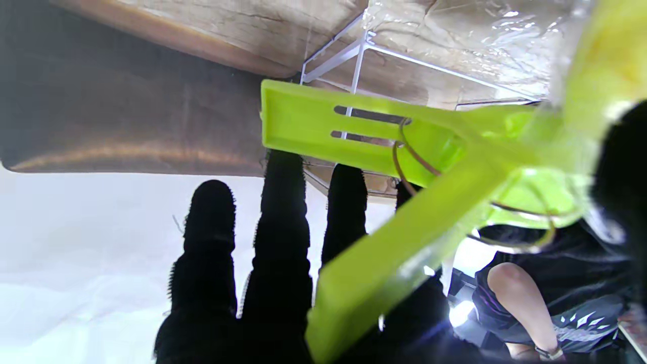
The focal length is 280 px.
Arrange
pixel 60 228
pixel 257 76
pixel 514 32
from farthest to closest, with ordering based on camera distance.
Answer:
1. pixel 257 76
2. pixel 60 228
3. pixel 514 32

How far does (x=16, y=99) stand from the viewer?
0.952ft

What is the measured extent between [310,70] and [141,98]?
0.25 meters

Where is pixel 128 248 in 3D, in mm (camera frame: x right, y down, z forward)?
(-272, 94, 382)

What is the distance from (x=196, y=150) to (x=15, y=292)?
0.27 meters

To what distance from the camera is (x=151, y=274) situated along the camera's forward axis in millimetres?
406

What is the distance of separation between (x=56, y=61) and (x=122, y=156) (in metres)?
0.12

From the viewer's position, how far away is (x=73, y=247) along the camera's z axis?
13.31 inches

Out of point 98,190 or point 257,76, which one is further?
point 257,76

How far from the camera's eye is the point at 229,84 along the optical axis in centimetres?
46.6

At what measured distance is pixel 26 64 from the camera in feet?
0.96

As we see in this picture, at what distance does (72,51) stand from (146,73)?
0.256 feet

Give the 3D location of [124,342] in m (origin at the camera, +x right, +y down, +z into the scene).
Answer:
(-0.283, 0.228, 0.387)

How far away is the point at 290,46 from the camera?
0.40m

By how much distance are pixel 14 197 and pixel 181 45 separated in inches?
10.67

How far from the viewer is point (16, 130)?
0.29m

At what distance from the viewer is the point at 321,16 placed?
0.29 meters

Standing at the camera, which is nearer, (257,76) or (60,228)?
(60,228)

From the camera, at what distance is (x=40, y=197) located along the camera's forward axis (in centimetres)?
31.2

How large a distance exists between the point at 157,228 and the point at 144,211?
0.105 feet

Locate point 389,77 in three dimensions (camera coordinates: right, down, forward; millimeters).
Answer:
(105, -165, 438)

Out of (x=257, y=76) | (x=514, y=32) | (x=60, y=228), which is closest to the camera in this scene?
(x=514, y=32)

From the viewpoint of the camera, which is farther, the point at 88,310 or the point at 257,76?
the point at 257,76
